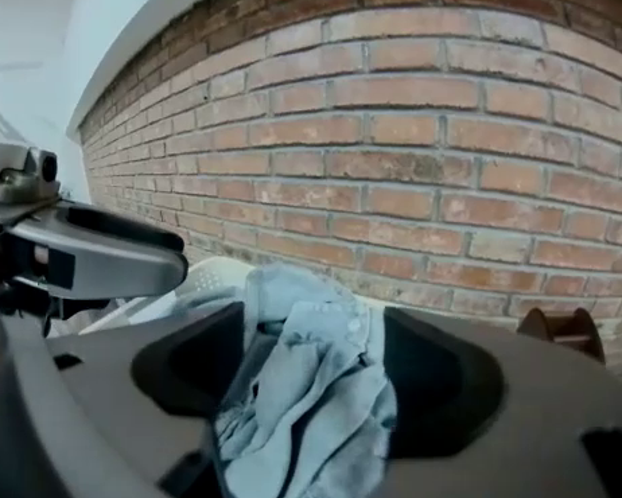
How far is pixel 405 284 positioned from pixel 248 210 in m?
0.369

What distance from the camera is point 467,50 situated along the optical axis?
15.5 cm

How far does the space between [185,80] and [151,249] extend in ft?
1.824

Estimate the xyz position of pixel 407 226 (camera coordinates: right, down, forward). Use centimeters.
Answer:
(16.1, -3.4, 31.9)

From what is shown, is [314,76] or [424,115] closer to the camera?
[424,115]

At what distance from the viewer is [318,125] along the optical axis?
302mm

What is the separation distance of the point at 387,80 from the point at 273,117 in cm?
21.3

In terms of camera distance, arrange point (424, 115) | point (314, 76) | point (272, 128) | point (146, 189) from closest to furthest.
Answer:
point (424, 115)
point (314, 76)
point (272, 128)
point (146, 189)

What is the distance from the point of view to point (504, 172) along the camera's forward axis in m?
0.216

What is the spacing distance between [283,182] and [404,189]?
0.226m

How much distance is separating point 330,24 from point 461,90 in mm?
235

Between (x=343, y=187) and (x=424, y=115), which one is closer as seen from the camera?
(x=424, y=115)

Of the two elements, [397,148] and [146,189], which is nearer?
[397,148]

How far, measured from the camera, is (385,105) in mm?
246

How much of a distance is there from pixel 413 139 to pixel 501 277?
288mm

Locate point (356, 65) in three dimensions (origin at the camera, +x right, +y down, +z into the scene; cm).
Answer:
(7.0, -28.0, 23.1)

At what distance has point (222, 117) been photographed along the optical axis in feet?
1.220

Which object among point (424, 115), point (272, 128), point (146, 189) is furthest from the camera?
point (146, 189)

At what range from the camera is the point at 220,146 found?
0.407m

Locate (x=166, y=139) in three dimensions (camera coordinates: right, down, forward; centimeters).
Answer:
(-44.5, -31.3, 48.3)

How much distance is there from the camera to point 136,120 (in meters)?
0.521

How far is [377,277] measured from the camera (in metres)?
0.387

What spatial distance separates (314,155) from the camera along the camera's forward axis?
1.080 ft
